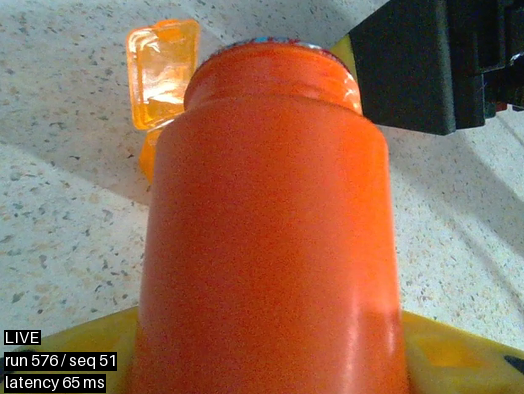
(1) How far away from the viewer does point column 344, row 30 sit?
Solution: Its depth is about 27.1 cm.
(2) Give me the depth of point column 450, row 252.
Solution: Roughly 23.6 cm from the viewpoint.
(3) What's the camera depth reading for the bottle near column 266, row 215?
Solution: 5.1 cm from the camera.
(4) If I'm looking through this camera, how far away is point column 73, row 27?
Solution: 15.4 cm from the camera.
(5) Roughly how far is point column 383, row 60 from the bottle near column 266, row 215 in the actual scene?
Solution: 10.4 cm or so.
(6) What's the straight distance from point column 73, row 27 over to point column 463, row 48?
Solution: 17.0 cm or so.
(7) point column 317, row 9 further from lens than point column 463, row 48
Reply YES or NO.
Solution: YES
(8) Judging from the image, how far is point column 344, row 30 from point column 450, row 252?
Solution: I'd say 19.3 cm.
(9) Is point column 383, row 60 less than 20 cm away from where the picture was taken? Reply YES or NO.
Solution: YES
